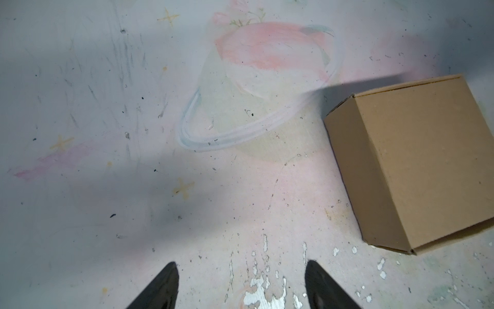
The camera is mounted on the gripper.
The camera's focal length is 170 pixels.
From the fingertips, how far forward (along the gripper axis) is the box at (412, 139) (centimeters)? Roughly is fine. Leave out the unit.
Answer: 11
Right or left: which way to slide the gripper toward the box?
Answer: right
Per the end effector's camera, does it need to go up or down to point at the box?
Answer: up
